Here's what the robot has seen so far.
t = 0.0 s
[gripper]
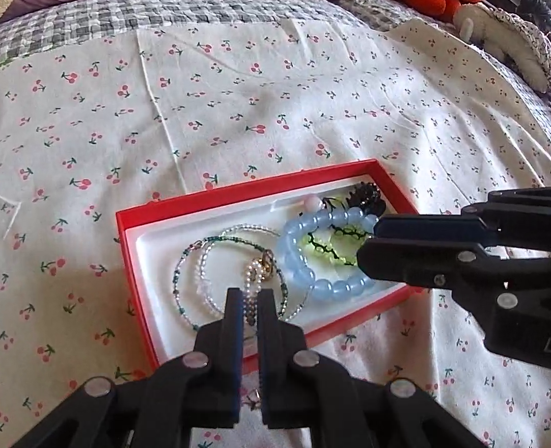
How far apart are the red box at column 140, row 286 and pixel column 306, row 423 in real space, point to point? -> 10.7 cm
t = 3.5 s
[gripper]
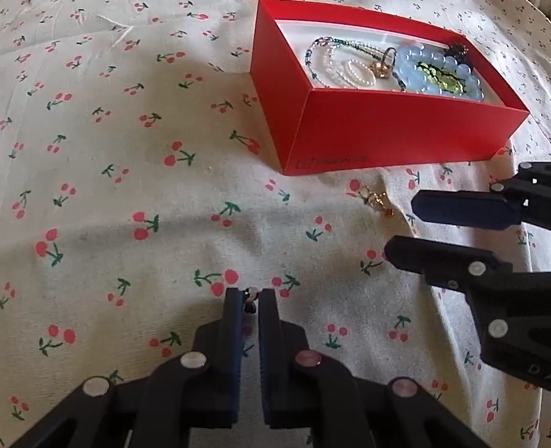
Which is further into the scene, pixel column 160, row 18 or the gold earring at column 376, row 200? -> Pixel column 160, row 18
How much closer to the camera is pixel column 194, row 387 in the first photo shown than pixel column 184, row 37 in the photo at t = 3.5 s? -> 11.8 cm
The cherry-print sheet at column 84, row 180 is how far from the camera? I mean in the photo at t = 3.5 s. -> 13.7 cm
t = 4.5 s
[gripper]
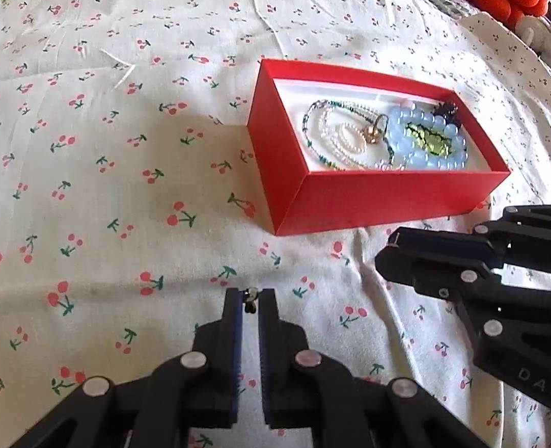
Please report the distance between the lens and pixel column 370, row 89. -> 20.8 cm
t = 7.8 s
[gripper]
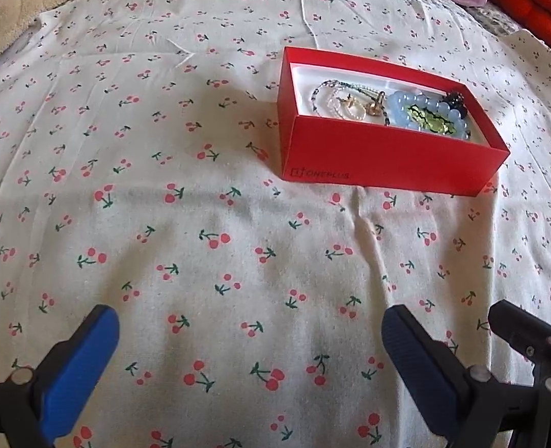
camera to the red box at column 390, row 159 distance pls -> 20.2 cm
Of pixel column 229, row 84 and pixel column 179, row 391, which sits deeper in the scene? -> Pixel column 229, row 84
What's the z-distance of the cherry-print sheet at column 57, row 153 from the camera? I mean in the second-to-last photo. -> 16.4 cm
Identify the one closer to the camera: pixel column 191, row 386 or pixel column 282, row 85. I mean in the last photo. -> Pixel column 191, row 386
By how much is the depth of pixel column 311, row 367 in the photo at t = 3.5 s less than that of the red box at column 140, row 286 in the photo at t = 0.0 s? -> 6.5 cm
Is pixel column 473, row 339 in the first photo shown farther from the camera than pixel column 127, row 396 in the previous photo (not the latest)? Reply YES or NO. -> YES
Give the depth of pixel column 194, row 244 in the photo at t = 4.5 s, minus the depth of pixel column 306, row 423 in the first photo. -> 8.7 cm
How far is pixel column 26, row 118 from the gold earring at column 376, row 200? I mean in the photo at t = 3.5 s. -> 22.5 cm
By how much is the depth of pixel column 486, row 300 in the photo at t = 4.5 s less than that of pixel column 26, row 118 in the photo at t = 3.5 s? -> 5.4 cm
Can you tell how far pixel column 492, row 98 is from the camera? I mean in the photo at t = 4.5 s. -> 36.1 cm
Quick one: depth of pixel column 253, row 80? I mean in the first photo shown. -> 33.1 cm
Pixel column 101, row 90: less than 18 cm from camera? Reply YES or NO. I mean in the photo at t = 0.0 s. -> NO
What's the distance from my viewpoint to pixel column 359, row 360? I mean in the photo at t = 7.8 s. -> 16.0 cm
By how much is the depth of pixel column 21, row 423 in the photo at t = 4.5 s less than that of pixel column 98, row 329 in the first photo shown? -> 5.9 cm
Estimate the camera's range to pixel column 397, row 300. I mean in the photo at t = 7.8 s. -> 18.4 cm
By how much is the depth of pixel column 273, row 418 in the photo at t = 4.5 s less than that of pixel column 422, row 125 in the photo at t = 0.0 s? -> 28.1 cm
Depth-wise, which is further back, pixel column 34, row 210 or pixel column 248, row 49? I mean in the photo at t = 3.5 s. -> Pixel column 248, row 49
